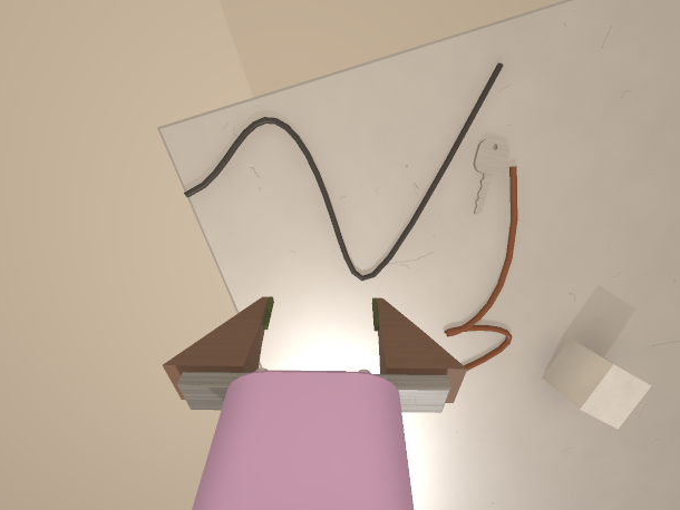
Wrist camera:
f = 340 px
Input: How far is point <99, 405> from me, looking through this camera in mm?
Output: 944
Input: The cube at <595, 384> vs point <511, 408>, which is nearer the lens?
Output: cube at <595, 384>
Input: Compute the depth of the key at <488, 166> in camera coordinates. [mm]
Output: 247
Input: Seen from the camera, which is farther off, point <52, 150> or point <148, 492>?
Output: point <148, 492>
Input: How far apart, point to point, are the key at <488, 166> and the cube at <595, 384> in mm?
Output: 184
